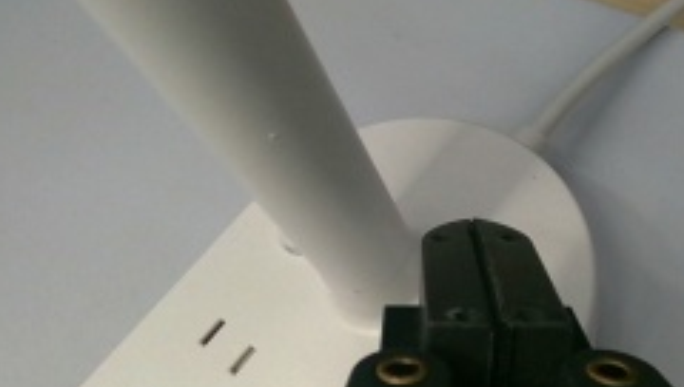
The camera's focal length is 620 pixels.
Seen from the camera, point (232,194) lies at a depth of 226 mm.
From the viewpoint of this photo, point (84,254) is 237 mm away.
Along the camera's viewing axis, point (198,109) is 90 mm out.
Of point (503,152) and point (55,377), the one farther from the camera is point (55,377).
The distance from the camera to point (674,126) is 179 mm.
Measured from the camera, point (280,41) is 87 mm away.
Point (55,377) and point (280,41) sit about 172 mm from each other.
